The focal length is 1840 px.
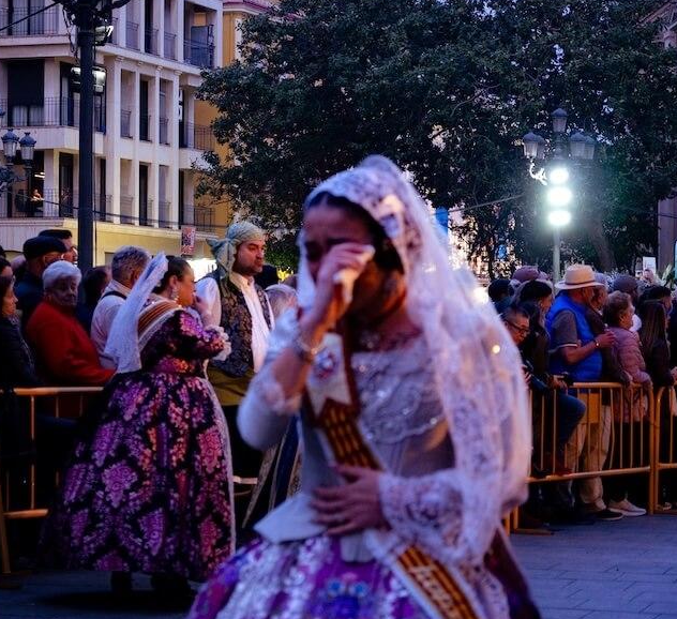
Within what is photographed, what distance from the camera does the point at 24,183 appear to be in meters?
59.1

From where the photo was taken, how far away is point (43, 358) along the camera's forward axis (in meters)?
10.9

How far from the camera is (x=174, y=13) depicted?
64.1 metres

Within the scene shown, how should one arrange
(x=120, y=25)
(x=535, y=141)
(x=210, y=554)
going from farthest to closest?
(x=120, y=25)
(x=535, y=141)
(x=210, y=554)

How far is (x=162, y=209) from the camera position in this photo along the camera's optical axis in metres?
63.7

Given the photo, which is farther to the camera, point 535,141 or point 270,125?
point 270,125

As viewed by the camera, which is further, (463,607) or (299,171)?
(299,171)

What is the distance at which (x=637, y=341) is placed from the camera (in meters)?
14.6

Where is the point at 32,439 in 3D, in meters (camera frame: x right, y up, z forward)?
(-1.75, -0.74, 10.50)

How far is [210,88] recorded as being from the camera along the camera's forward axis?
49429mm

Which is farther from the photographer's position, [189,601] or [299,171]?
[299,171]

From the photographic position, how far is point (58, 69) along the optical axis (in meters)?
59.5

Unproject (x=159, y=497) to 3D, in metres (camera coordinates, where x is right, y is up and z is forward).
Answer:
(-0.88, -0.92, 9.04)

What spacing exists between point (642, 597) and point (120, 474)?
285cm

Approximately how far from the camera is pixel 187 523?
9.07 meters

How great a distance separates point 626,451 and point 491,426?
35.7 feet

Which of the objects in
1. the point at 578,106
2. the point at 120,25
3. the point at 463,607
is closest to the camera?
the point at 463,607

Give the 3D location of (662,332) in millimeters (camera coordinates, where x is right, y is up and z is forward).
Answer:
(2629, -187, 14948)

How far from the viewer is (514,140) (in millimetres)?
44853

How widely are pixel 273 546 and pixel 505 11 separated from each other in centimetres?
4342

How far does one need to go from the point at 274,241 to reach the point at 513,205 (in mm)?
8456

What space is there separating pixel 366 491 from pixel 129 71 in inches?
2302

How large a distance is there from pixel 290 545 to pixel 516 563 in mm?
552
